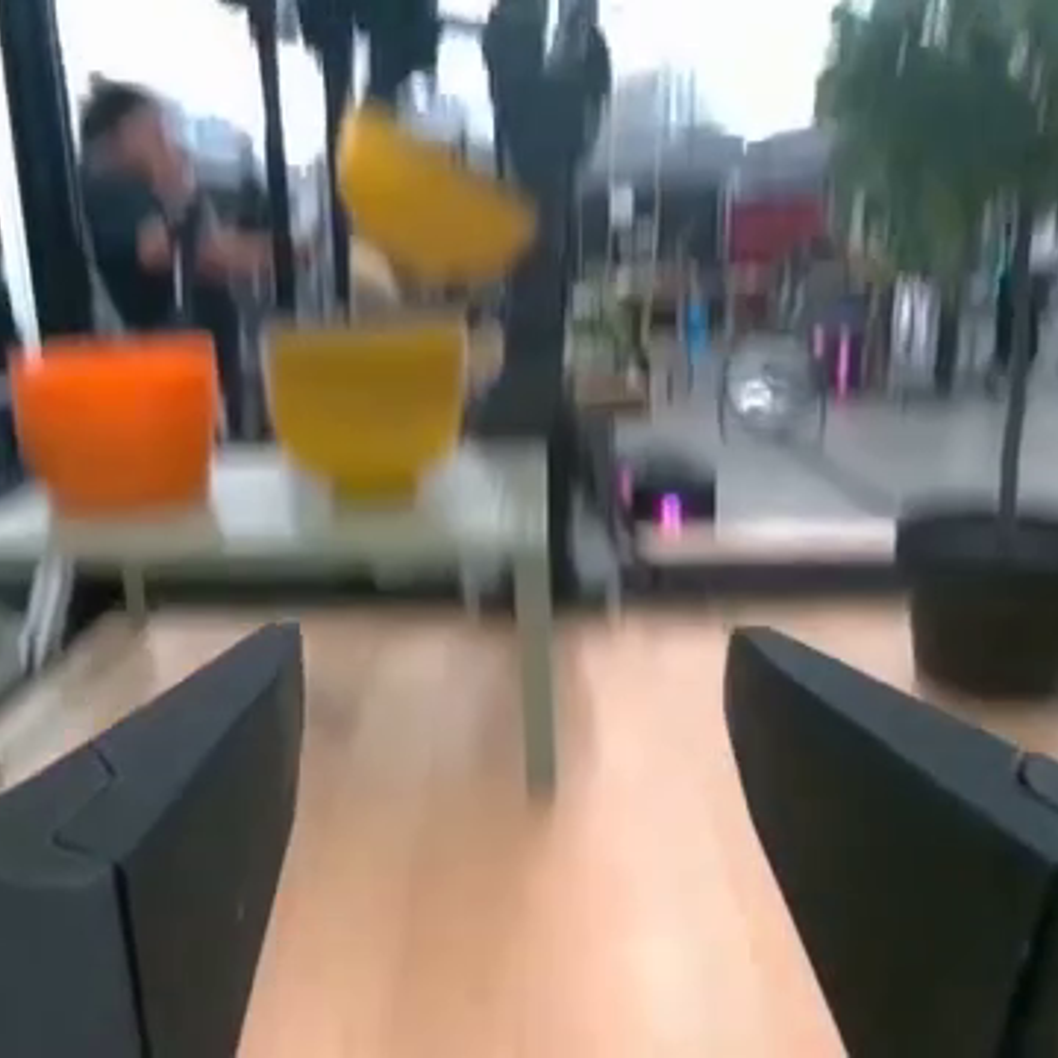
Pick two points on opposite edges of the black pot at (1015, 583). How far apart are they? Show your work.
Actual size ≈ 11.1 cm
Edge pixels: (1013, 524), (1013, 697)
Size in pixels = 697 - 524 = 173 px
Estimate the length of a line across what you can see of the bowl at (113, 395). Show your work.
Actual size ≈ 11.9 cm
Edge pixels: (18, 430), (214, 420)
Size in pixels = √((214 - 18)² + (430 - 420)²) = 196 px
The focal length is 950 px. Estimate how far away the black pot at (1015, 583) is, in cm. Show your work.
Depth = focal length · actual size / size in pixels = 950 · 11.1 / 173 = 61.0 cm
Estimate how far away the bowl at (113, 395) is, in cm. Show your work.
Depth = focal length · actual size / size in pixels = 950 · 11.9 / 196 = 57.7 cm
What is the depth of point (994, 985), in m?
0.062
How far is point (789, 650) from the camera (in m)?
0.095
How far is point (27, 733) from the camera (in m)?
0.653
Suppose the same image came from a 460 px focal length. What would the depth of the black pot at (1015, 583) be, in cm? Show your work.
Depth = focal length · actual size / size in pixels = 460 · 11.1 / 173 = 29.5 cm
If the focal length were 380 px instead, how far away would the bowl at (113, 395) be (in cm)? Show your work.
Depth = focal length · actual size / size in pixels = 380 · 11.9 / 196 = 23.1 cm
